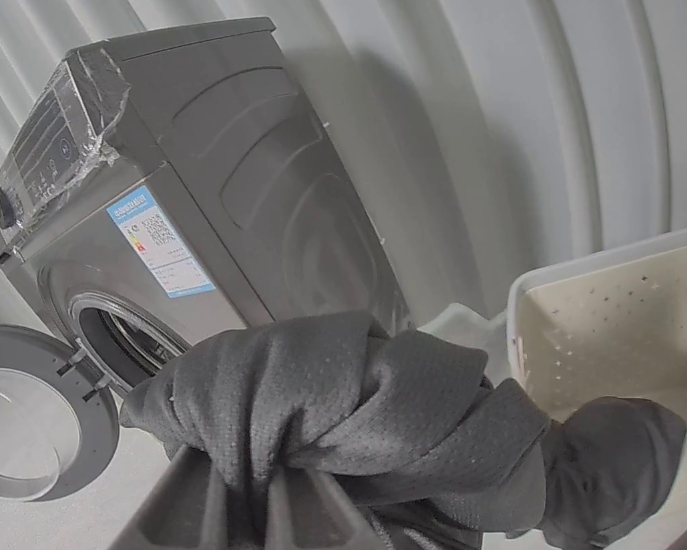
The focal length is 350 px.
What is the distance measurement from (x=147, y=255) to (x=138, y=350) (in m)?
0.447

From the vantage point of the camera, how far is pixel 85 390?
1.790ft

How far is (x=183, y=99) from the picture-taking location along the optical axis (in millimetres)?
275

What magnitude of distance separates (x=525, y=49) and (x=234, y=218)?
602mm

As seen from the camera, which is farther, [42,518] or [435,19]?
[42,518]

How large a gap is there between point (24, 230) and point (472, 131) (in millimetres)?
805

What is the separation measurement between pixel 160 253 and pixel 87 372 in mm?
484

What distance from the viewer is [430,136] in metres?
0.659

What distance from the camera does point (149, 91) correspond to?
0.240m

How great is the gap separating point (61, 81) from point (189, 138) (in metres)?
0.126

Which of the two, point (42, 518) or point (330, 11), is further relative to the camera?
point (42, 518)

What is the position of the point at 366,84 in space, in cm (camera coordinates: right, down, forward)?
(6.7, -39.8, 68.4)

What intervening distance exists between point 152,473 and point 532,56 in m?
1.376

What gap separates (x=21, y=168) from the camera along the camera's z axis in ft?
0.846

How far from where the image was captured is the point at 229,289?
0.295 m

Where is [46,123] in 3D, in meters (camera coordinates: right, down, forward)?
(-0.257, -0.133, 0.212)

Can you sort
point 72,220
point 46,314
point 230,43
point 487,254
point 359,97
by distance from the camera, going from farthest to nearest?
point 487,254 > point 359,97 > point 46,314 > point 230,43 > point 72,220

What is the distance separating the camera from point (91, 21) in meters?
0.567

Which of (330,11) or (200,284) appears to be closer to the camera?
(200,284)

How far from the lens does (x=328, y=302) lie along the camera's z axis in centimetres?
45.0

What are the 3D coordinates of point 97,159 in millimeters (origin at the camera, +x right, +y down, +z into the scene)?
(-185, -88, 210)

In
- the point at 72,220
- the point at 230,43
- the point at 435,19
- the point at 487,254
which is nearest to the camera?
the point at 72,220

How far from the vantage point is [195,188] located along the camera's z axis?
10.82 inches
